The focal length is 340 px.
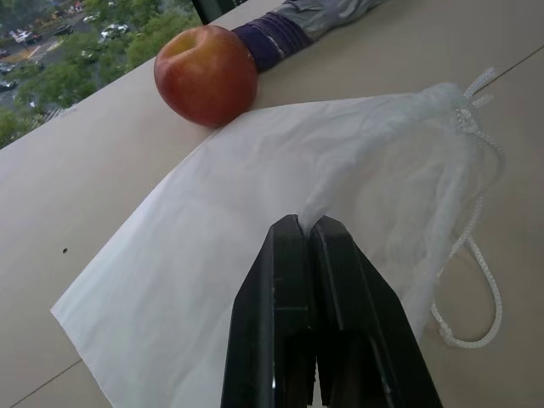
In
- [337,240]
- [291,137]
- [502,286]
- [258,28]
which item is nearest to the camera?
[337,240]

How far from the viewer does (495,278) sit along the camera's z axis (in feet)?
0.477

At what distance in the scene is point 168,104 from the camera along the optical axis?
0.934ft

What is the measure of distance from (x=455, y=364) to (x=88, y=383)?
18.4 centimetres

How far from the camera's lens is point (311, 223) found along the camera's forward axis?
0.088 m

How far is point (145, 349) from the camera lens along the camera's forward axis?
6.78 inches

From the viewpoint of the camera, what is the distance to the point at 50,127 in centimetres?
43.0

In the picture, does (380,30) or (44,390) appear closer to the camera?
(44,390)

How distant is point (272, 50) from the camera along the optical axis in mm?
310

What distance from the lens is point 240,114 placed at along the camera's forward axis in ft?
0.934

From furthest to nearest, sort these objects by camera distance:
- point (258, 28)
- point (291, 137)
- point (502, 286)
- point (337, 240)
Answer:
point (258, 28), point (291, 137), point (502, 286), point (337, 240)

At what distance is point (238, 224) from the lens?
7.53 inches

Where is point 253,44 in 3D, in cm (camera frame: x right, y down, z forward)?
(-1.7, -14.6, 30.6)

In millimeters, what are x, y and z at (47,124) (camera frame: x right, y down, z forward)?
(-294, -105, 436)

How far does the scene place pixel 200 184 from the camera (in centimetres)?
22.5

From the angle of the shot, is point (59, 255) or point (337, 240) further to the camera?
point (59, 255)

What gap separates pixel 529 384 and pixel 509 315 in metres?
0.025

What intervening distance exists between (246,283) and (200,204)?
0.149 m

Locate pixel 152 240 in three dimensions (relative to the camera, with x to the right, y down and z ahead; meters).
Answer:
(-0.077, 0.023, 0.216)

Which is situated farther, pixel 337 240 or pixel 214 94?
pixel 214 94

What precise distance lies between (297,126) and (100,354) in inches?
7.10

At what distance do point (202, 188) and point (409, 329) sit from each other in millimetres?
179

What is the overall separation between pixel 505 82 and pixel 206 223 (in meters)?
0.214
